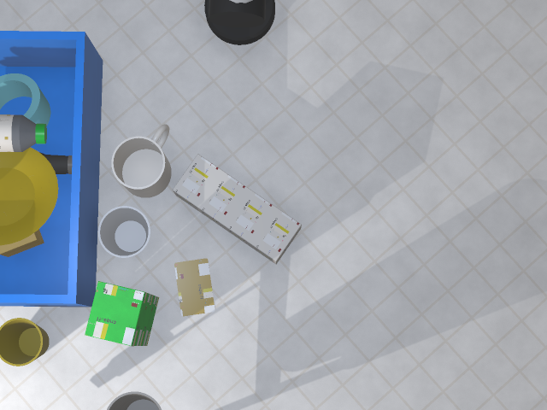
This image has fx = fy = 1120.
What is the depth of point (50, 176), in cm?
171.3
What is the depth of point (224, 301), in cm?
177.1
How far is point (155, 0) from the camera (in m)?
1.83
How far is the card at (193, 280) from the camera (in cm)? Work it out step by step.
Physical size ≈ 8.4 cm
Endpoints: (190, 261), (198, 313)
Size in the image = √((198 − 190)² + (313 − 261)²) = 53 px
Depth = focal length × physical size / size in the image = 1120 × 8.4 / 53 = 177.5 cm
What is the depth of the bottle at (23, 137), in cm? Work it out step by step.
Physical size ≈ 5.1 cm
Endpoints: (23, 115), (23, 150)
Size in the image = 150 − 115 = 35 px
Depth = focal length × physical size / size in the image = 1120 × 5.1 / 35 = 163.2 cm
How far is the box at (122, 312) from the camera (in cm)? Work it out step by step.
Physical size ≈ 7.6 cm
Endpoints: (115, 341), (128, 288)
Size in the image = √((128 − 115)² + (341 − 288)²) = 55 px
Depth = focal length × physical size / size in the image = 1120 × 7.6 / 55 = 154.8 cm
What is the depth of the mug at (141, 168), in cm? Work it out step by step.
Physical size ≈ 9.4 cm
Endpoints: (139, 136), (143, 196)
Size in the image = √((143 − 139)² + (196 − 136)²) = 60 px
Depth = focal length × physical size / size in the image = 1120 × 9.4 / 60 = 175.5 cm
